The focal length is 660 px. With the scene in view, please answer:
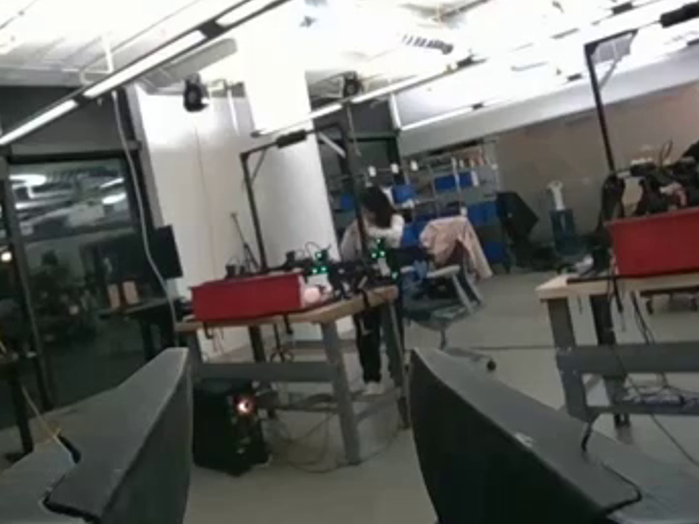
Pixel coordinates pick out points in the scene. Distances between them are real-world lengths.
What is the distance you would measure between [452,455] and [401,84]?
5.996 meters

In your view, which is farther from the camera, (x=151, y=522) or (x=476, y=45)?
(x=476, y=45)

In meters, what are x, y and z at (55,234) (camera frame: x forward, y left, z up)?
(5.315, 2.483, 0.234)

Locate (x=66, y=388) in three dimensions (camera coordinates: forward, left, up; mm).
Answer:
(5240, 2358, -1060)

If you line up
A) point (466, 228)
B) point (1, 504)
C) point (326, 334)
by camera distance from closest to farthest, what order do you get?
point (1, 504) < point (326, 334) < point (466, 228)

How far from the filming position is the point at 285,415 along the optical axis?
4.033m

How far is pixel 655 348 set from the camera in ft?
9.192

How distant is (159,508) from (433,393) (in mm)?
41

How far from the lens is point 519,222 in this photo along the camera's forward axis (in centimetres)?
571.1

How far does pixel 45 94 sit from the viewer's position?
5.329m

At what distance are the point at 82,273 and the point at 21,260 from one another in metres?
0.539

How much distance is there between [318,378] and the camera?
3.603 meters

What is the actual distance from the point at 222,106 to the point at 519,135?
2.527 metres

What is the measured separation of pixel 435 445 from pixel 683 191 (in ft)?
10.722

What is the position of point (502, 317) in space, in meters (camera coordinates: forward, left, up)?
(5.541, -1.205, -0.446)

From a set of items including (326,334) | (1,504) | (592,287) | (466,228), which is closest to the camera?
(1,504)

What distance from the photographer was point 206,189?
219.14 inches

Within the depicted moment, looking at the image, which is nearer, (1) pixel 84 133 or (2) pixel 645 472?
(2) pixel 645 472

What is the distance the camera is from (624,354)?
286.6 centimetres

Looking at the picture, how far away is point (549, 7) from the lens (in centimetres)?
549.0

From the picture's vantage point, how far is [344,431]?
3554 millimetres

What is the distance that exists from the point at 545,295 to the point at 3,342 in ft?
13.072

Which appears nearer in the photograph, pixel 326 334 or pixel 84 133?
pixel 326 334
